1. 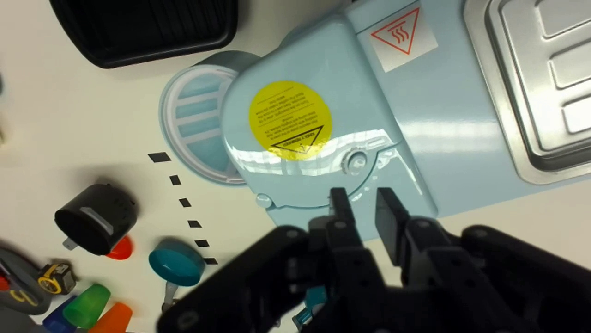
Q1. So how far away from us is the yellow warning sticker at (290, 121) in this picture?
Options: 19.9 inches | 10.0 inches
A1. 10.0 inches

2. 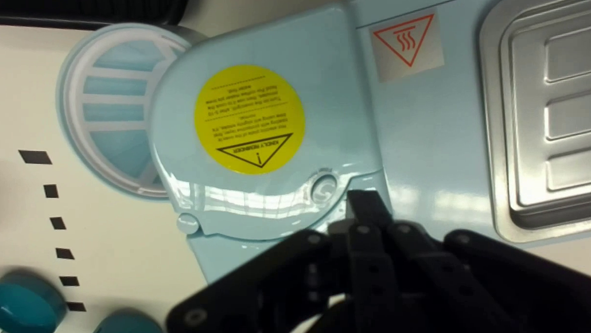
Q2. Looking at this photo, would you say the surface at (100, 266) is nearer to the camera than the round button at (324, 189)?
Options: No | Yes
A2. No

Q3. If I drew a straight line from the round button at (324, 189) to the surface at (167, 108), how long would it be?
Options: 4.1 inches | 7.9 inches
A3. 4.1 inches

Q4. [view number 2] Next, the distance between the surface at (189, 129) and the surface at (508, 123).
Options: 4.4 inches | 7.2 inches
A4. 7.2 inches

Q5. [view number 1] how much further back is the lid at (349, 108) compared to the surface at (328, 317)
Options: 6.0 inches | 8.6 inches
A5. 6.0 inches

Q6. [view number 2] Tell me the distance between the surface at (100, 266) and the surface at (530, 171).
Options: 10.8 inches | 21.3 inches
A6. 21.3 inches

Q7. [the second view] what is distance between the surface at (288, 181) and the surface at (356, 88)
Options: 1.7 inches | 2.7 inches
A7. 2.7 inches

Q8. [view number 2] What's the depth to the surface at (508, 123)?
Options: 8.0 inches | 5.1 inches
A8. 8.0 inches

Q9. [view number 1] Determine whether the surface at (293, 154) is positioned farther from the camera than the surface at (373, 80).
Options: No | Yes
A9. Yes

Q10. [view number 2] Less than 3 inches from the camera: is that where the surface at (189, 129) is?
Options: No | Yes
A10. No

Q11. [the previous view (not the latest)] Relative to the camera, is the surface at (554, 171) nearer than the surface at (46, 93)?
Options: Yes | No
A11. Yes

